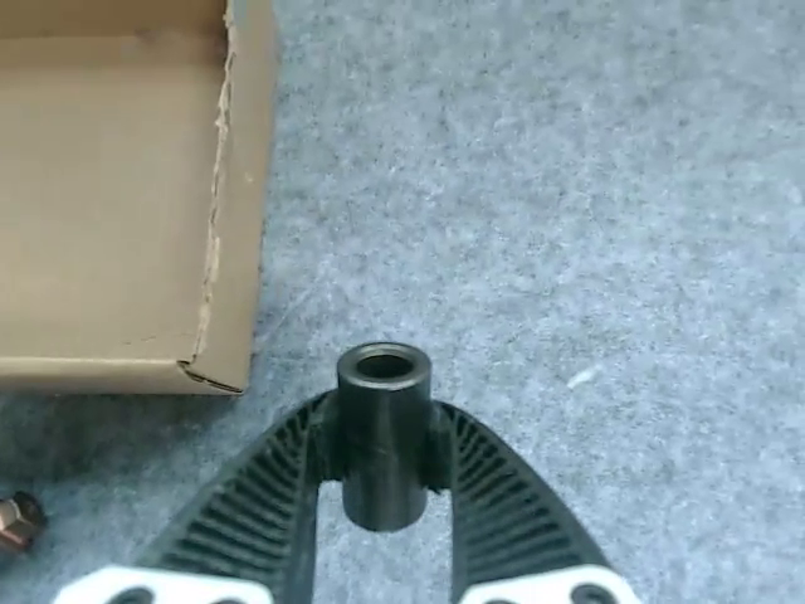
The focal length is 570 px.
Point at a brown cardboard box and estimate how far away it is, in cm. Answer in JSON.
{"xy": [135, 103], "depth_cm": 22.9}
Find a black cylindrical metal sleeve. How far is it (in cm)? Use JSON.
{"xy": [384, 402], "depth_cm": 10.8}
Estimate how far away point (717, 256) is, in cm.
21.0
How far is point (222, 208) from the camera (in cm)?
16.3
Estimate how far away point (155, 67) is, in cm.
23.3
